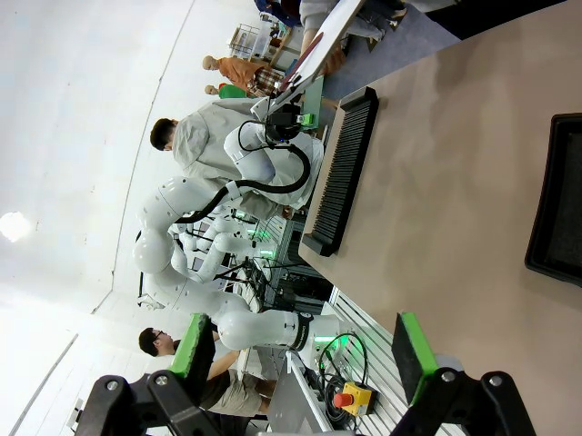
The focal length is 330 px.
Which one is closer up, the surface at (391, 320) or the surface at (124, 180)?
the surface at (391, 320)
what is distance between the surface at (124, 180) and the surface at (108, 208)
0.50 meters
What's the distance from my viewpoint to the surface at (108, 208)?
4.46 meters
Between the surface at (225, 420) and the surface at (118, 238), what's closest to the camera?
the surface at (225, 420)
What depth does the camera see the surface at (90, 95) at?
3.97 meters
distance camera the surface at (165, 103)
4.40 meters
The surface at (90, 95) from the surface at (165, 103), distance?
1.21 meters
